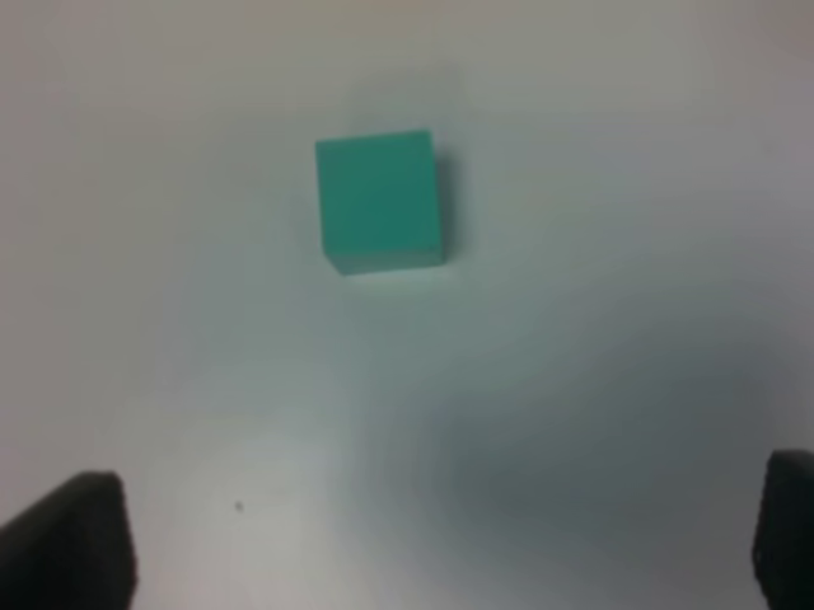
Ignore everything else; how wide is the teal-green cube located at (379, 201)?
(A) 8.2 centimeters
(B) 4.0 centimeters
(B)
